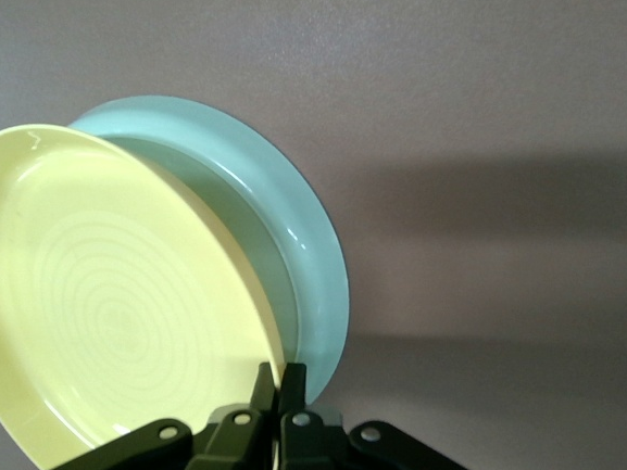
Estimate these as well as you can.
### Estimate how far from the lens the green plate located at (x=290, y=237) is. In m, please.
roughly 0.180 metres

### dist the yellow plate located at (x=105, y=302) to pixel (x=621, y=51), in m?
roughly 0.226 metres

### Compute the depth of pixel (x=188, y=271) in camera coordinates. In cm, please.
roughly 17.5 centimetres

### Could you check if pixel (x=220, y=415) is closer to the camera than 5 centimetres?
no

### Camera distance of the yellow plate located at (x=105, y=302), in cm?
roughly 19.8 centimetres

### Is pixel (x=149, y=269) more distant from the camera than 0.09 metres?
yes

